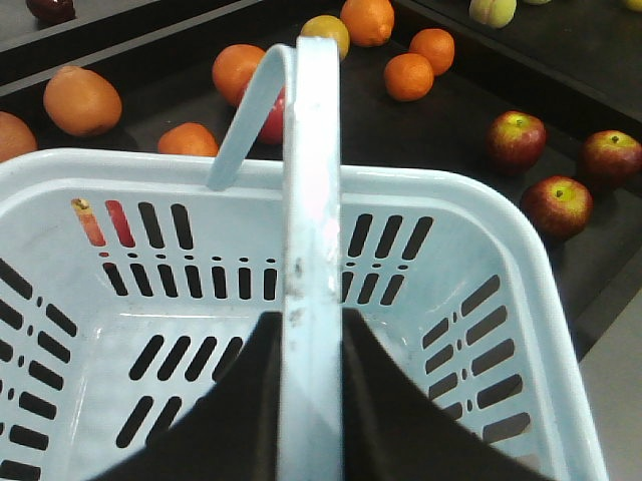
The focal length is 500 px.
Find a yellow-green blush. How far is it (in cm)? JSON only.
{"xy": [517, 140], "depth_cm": 62.8}
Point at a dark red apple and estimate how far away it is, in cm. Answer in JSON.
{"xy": [612, 155], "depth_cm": 61.1}
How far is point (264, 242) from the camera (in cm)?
28.5
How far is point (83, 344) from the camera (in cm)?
32.9
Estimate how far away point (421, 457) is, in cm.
6.4
